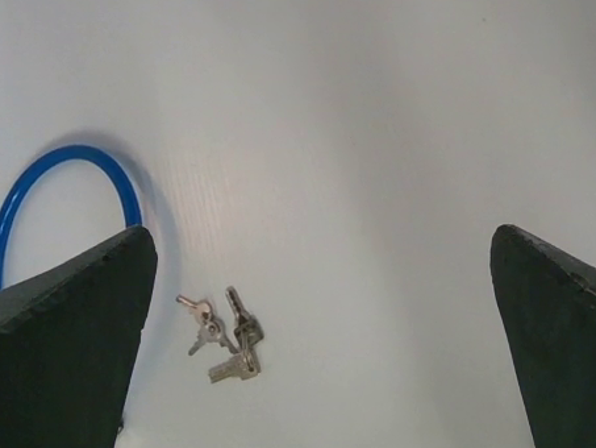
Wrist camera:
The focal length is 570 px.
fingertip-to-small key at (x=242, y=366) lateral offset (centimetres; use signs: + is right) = -5.3
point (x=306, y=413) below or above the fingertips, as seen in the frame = below
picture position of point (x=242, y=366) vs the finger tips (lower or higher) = lower
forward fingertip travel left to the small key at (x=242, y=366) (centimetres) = 5.7
